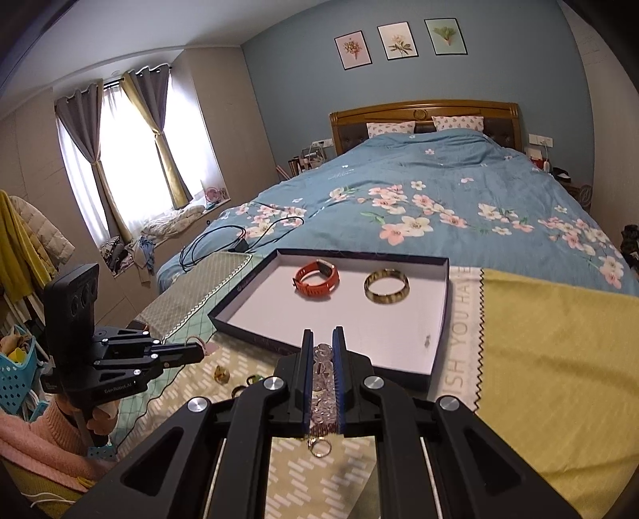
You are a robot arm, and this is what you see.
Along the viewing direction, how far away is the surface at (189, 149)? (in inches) Its depth is about 85.5 inches.
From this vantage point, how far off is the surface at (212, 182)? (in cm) The camera is 240.4 centimeters from the surface at (212, 182).
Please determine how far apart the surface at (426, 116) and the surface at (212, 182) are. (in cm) About 226.7 centimeters.
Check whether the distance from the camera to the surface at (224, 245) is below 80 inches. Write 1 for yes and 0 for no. 1
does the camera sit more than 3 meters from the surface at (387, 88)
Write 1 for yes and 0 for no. 0
